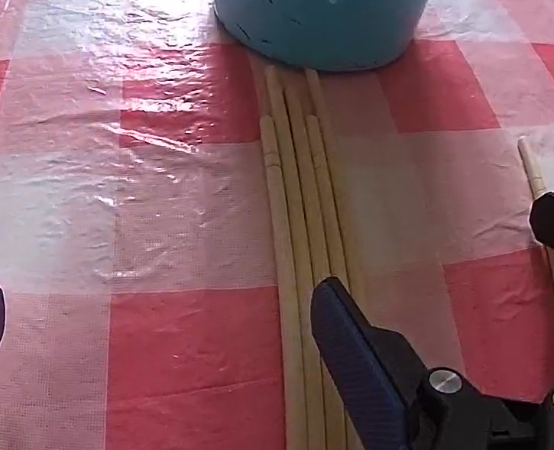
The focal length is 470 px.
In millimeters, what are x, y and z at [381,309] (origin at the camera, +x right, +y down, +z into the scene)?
(34, 27, 148)

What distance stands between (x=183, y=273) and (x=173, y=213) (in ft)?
0.07

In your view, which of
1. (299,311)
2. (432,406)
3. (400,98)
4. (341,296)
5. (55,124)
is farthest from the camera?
(400,98)

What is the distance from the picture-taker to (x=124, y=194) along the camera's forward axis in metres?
0.15

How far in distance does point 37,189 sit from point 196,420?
97 millimetres

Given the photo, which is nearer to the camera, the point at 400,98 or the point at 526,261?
the point at 526,261

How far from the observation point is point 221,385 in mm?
130

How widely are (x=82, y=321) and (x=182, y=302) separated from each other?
1.22 inches

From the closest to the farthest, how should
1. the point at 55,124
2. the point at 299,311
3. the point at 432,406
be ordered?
1. the point at 432,406
2. the point at 299,311
3. the point at 55,124

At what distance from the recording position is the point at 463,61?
0.21 metres

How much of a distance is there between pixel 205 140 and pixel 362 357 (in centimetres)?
10.6

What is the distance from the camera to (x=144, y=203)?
6.08 inches

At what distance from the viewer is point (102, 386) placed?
0.12 metres

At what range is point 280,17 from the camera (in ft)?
0.56

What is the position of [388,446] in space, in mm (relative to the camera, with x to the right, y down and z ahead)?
(22, 40, 78)

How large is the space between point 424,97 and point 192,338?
13.9 cm

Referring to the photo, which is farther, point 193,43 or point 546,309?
point 193,43

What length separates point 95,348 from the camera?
0.13 m

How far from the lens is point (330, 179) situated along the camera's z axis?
168 mm

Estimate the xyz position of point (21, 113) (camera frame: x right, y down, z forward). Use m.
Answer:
(-0.101, -0.044, 0.165)

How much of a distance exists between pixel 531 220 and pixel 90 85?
0.18m

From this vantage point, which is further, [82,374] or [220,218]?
[220,218]

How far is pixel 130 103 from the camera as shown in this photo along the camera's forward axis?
17.5cm
